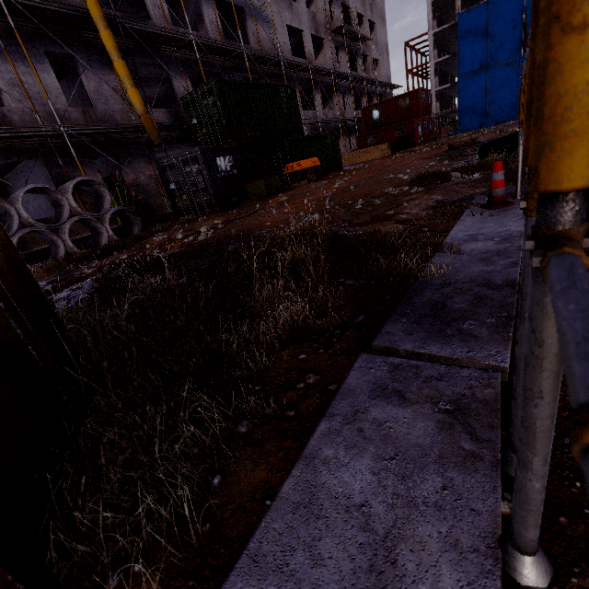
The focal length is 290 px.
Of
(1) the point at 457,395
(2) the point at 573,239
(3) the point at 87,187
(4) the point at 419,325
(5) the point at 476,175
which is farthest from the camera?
(3) the point at 87,187

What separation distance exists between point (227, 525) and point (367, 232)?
10.8 ft

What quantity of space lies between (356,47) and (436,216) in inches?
1648

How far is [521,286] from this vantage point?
2.26ft

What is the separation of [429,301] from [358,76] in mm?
37832

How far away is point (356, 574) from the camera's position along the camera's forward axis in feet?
2.42

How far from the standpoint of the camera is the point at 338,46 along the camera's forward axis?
102 feet

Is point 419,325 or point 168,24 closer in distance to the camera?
point 419,325

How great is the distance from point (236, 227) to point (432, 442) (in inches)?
275

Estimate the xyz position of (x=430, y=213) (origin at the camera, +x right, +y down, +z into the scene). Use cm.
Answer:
(175, -105, 379)

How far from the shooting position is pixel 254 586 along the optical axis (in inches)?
30.0

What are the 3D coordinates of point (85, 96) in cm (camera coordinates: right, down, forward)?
(-1105, -1047, 1555)

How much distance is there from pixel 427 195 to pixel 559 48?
5349mm

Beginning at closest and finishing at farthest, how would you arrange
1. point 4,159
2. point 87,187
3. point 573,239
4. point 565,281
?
point 565,281 < point 573,239 < point 87,187 < point 4,159

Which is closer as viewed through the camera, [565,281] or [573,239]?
[565,281]

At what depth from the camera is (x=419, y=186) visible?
6348 millimetres

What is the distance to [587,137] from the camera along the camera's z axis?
334 millimetres

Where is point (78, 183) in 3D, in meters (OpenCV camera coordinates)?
(-7.05, -3.62, 9.62)

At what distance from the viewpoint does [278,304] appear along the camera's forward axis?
222 cm

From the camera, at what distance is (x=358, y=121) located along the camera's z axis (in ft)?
113

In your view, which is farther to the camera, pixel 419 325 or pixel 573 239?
pixel 419 325

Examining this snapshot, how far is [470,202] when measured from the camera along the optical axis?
155 inches

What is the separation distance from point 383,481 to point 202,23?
25.9 m
